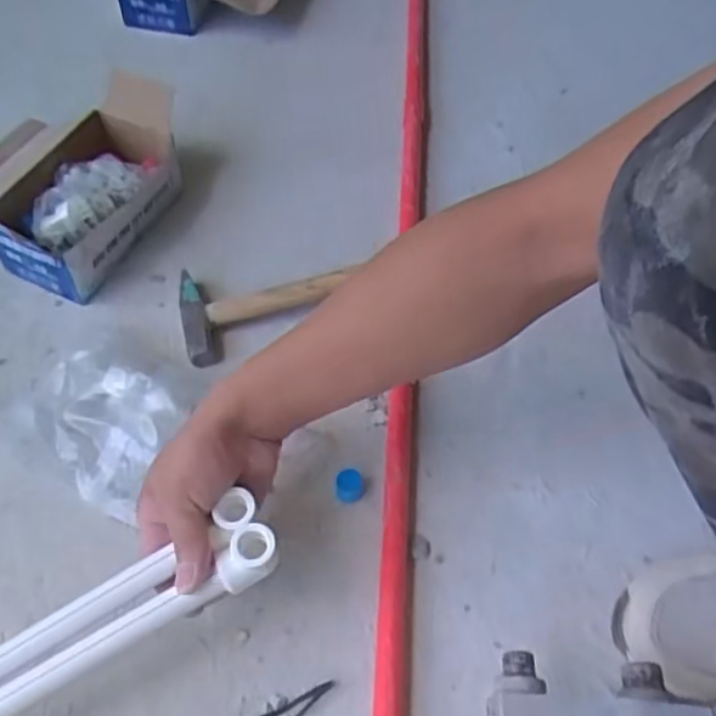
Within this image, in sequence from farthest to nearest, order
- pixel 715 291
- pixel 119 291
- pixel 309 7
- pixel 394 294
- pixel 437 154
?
pixel 309 7 > pixel 437 154 > pixel 119 291 > pixel 394 294 > pixel 715 291

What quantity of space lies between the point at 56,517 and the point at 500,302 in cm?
39.0

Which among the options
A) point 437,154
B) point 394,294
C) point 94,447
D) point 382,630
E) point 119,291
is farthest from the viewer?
point 437,154

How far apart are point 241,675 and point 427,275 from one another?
0.315m

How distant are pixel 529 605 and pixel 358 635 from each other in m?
0.132

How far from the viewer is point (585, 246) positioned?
1.463 feet

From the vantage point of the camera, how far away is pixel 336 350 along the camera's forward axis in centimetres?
47.0

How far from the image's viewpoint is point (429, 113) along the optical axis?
852 millimetres

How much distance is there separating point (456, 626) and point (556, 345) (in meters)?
0.267

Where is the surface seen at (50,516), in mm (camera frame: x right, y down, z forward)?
(-248, 128, 596)

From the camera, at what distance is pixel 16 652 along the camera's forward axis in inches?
18.67

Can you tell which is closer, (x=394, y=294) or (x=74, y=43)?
(x=394, y=294)

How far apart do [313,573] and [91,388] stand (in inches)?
9.52

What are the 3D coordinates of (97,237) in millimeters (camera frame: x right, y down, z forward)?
(-244, -112, 704)

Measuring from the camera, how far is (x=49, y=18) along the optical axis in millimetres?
1011

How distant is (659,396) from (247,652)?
38.2 cm

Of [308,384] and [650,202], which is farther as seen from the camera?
[308,384]

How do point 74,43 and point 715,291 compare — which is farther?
point 74,43

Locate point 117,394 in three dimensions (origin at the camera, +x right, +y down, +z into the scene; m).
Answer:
(-0.202, 0.031, 0.623)

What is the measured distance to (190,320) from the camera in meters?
0.682

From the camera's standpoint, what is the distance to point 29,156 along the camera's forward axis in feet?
2.640

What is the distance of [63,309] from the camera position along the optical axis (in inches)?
28.82

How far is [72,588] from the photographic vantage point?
56.7cm
